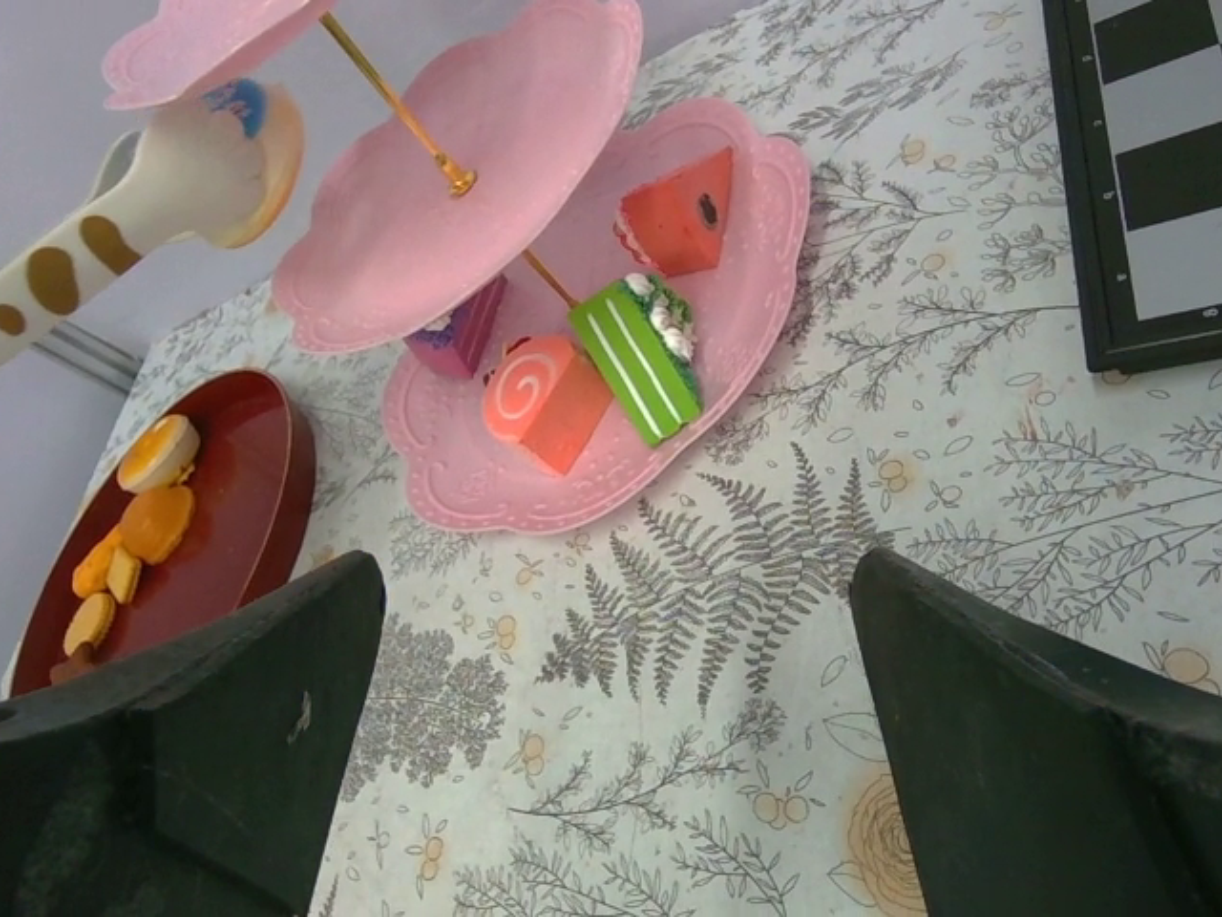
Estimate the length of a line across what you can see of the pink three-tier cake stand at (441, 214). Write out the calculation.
Real size ≈ 17.7 cm
Edge pixels: (294, 326), (636, 68)
Apparent size = √((636 − 294)² + (326 − 68)²) = 428 px
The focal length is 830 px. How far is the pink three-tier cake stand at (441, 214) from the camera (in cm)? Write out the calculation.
Distance from the camera = focal length × real size ÷ apparent size = 830 × 17.7 ÷ 428 = 34.3 cm
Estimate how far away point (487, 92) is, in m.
0.383
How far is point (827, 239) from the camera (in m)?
0.371
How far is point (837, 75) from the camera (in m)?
0.421
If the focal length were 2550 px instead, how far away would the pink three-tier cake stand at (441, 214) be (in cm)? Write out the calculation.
Distance from the camera = focal length × real size ÷ apparent size = 2550 × 17.7 ÷ 428 = 105.5 cm
